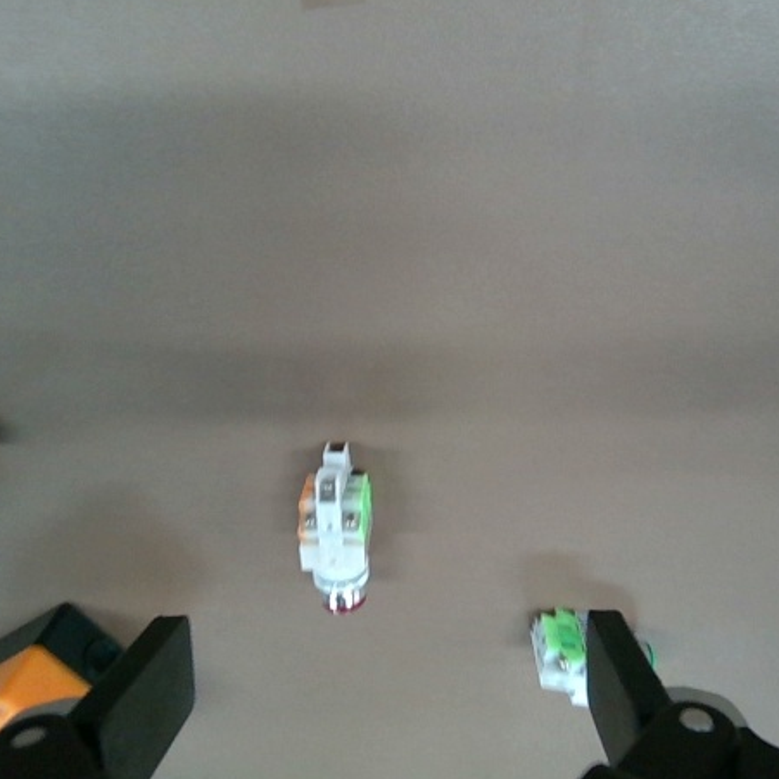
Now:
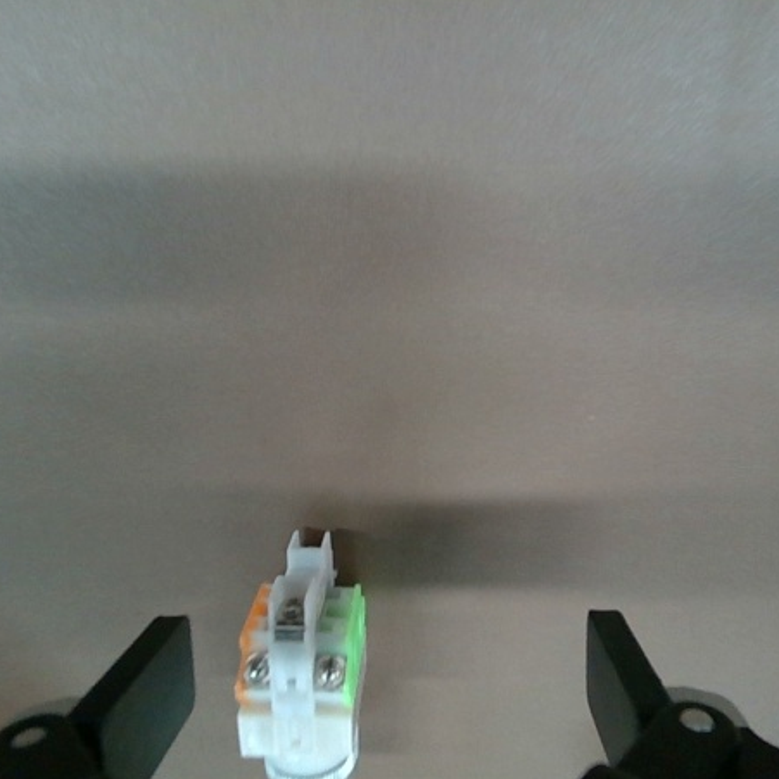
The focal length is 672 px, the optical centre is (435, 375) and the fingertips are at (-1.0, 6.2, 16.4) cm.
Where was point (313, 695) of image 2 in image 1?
[342, 534]
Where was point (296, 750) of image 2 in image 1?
[333, 565]
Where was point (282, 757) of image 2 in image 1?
[325, 570]
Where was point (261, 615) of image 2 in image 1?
[310, 491]
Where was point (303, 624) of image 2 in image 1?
[335, 494]
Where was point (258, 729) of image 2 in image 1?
[311, 554]
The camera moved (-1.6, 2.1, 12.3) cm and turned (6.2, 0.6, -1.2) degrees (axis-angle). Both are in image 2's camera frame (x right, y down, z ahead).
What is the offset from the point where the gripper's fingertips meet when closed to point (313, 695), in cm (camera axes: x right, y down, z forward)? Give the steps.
Same point in image 1: (342, 534)
Lens distortion: small
Without the rotation = (342, 534) rotated by (-6.2, -0.6, 1.2) degrees = (327, 611)
Disparity in y = 611 - 695 = -84 px
Pixels from centre = 611 - 375 = 236 px
Depth = (focal length × move down - pixels from centre × move ahead) / disparity = (672 × 2.1 - 236 × 12.3) / (-84) = (1411.2 - 2902.8) / (-84) = -1491.6 / (-84) = 17.8 cm
Right of the camera = (x - centre x) × depth / focal length = (313 - 435) × 17.8 / 672 = -3.2 cm
Down from the camera = (y - centre y) × depth / focal length = (695 - 375) × 17.8 / 672 = 8.5 cm
Offset = (right, down, depth) - fingertips = (-3.2, 8.5, 17.8) - (-1.0, 6.2, 16.4) = (-2.2, 2.3, 1.4) cm
Between the fingers? no
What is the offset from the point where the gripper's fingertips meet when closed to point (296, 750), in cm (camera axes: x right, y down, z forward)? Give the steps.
Same point in image 1: (333, 565)
Lens distortion: small
Without the rotation = (333, 565) rotated by (-6.2, -0.6, 1.2) degrees = (317, 644)
Disparity in y = 644 - 750 = -106 px
Pixels from centre = 644 - 375 = 269 px
Depth = (focal length × move down - pixels from centre × move ahead) / disparity = (672 × 2.1 - 269 × 12.3) / (-106) = (1411.2 - 3308.7) / (-106) = -1897.5 / (-106) = 17.9 cm
Right of the camera = (x - centre x) × depth / focal length = (296 - 435) × 17.9 / 672 = -3.7 cm
Down from the camera = (y - centre y) × depth / focal length = (750 - 375) × 17.9 / 672 = 10.0 cm
Offset = (right, down, depth) - fingertips = (-3.7, 10.0, 17.9) - (-1.0, 6.2, 16.4) = (-2.7, 3.8, 1.5) cm
Between the fingers? no
